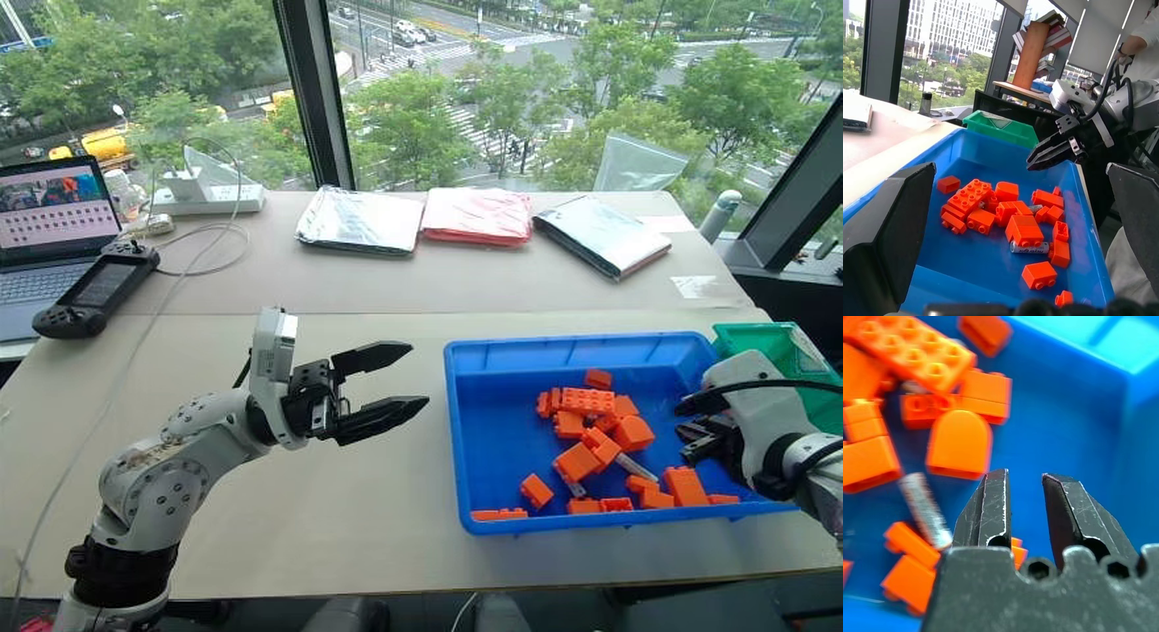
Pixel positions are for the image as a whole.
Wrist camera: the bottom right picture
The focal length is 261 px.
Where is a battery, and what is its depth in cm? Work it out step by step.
Location: (924, 508)
Opposite edges: (913, 517), (938, 506)
Span in pixels = sqrt((938 - 913)**2 + (517 - 506)**2) = 27 px
True span ~ 1.6 cm
Depth = focal length * true span / span in pixels = 261 * 1.6 / 27 = 15.5 cm
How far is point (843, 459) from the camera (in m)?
0.129
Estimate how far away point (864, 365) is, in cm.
14.5
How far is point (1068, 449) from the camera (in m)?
0.198
